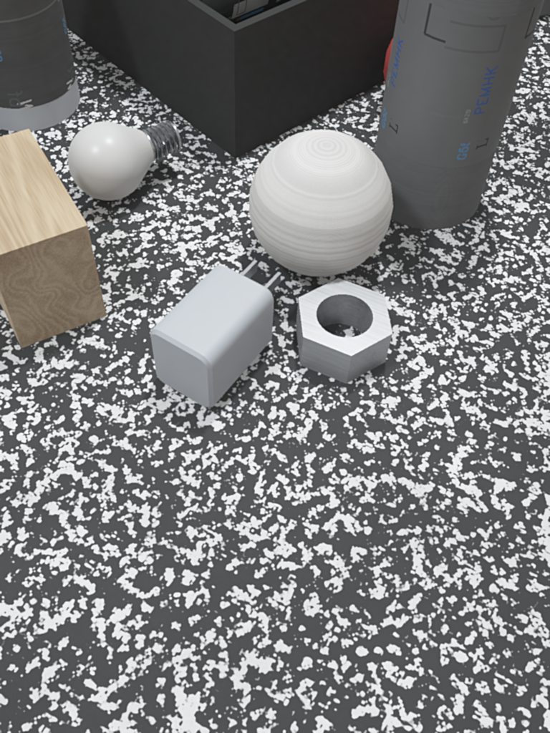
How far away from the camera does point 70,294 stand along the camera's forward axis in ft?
1.109

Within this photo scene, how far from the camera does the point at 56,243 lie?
1.027ft

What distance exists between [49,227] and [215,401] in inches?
3.83

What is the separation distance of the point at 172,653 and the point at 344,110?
326 millimetres

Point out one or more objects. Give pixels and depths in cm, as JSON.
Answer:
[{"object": "plug", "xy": [214, 333], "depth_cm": 31.0}, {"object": "ball", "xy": [320, 202], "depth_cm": 32.9}]

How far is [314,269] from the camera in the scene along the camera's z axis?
1.152ft

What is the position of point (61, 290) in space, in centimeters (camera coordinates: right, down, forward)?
(-9.2, -3.3, 33.3)

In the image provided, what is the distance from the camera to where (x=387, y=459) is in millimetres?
319

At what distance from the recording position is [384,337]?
33.1cm

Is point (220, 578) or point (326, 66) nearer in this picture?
point (220, 578)

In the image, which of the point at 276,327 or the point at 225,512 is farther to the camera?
the point at 276,327

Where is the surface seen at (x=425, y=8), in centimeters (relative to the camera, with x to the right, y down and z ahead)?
(6.2, -14.7, 31.9)

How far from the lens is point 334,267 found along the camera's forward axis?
35.0 cm

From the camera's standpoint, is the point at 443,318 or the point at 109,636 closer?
the point at 109,636

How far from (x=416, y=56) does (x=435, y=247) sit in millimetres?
97

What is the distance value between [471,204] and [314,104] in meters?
0.115

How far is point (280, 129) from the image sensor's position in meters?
0.442

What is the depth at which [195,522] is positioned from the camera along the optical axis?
29.9 centimetres
